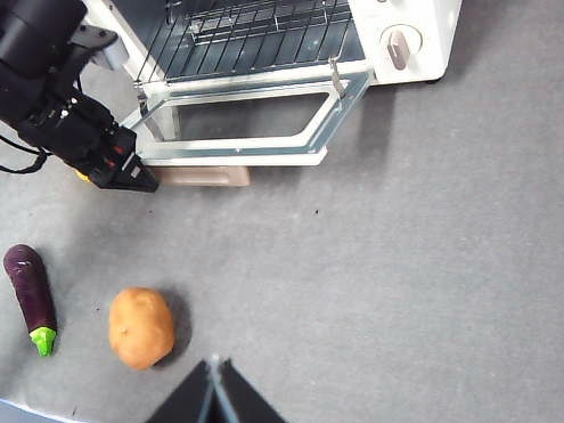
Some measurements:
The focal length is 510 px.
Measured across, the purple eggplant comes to 39 millimeters.
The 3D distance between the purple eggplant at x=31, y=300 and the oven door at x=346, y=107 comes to 414 millimeters.
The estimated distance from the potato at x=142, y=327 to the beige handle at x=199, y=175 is 185 millimeters.
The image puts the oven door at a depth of 495 millimeters.
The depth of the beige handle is 567 millimeters.
